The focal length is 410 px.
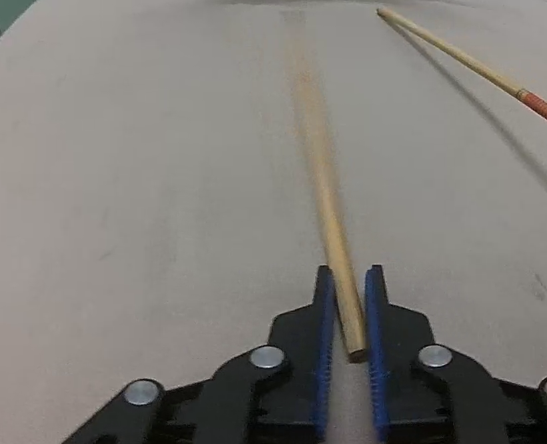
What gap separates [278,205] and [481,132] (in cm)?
10.7

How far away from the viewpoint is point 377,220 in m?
0.150

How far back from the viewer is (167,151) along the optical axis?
18.1 cm

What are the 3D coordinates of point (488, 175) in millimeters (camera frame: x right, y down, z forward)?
(94, -19, 161)

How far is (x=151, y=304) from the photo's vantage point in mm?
134

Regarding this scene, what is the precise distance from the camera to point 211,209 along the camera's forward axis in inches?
6.27

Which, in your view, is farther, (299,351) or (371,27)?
(371,27)

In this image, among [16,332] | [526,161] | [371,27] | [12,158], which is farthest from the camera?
[371,27]

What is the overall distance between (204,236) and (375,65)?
0.472 ft

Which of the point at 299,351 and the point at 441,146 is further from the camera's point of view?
the point at 441,146

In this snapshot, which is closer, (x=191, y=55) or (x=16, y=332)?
(x=16, y=332)

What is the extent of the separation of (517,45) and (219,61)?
0.211m

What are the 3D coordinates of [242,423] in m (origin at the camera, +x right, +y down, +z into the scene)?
(-0.007, 0.037, 0.068)

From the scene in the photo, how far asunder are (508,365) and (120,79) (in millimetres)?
242

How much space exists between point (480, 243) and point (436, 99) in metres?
0.094

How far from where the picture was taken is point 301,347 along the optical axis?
0.305 feet

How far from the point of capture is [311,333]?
0.098 m

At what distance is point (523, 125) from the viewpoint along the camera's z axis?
181mm

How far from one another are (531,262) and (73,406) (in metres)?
0.169

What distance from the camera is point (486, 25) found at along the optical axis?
0.257 meters

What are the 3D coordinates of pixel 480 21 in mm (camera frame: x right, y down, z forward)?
(158, -156, 261)

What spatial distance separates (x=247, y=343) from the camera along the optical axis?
124 mm

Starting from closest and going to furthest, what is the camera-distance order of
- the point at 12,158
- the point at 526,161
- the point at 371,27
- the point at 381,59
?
the point at 526,161 → the point at 12,158 → the point at 381,59 → the point at 371,27
